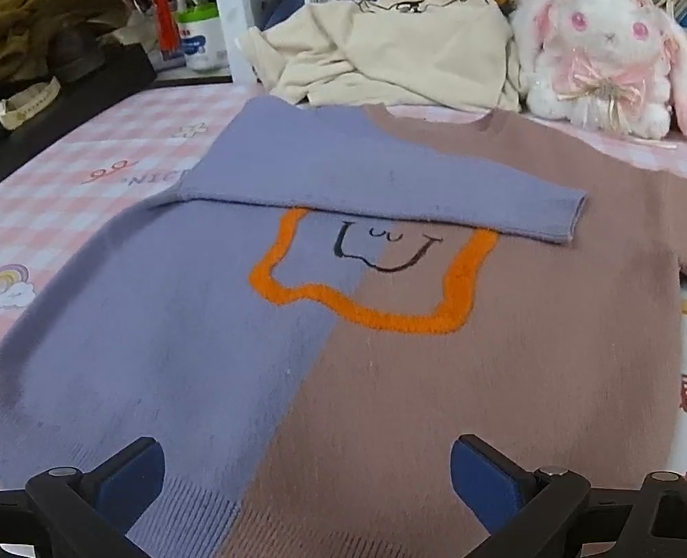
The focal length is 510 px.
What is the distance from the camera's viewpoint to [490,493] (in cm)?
11.3

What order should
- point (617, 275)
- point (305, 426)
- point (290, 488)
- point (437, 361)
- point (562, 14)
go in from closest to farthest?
1. point (290, 488)
2. point (305, 426)
3. point (437, 361)
4. point (617, 275)
5. point (562, 14)

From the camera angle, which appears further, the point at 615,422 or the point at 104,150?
the point at 104,150

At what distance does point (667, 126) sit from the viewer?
43.8 cm

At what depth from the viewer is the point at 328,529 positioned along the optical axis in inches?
7.03

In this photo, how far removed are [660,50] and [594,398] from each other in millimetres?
383

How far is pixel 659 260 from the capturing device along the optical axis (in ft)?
0.947

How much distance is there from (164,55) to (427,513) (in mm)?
823

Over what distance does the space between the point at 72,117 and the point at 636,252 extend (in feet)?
2.203

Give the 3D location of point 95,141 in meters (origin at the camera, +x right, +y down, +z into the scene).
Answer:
(-0.300, -0.174, 0.560)

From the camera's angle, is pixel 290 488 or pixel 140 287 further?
pixel 140 287

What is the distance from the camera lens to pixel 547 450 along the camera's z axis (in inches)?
7.80

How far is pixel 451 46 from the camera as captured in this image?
1.701 feet

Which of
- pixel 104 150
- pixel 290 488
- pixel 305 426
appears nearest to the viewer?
pixel 290 488

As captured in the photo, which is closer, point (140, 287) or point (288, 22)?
point (140, 287)

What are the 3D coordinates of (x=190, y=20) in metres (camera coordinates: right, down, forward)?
(-0.223, -0.397, 0.681)

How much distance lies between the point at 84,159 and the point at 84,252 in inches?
9.62

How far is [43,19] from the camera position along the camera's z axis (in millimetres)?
565

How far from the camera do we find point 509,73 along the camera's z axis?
0.493 metres

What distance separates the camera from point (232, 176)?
1.300 feet

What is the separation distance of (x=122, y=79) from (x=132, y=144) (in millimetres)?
232

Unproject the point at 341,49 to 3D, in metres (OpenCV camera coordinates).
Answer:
(0.001, -0.265, 0.548)

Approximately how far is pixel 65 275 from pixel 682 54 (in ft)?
1.904
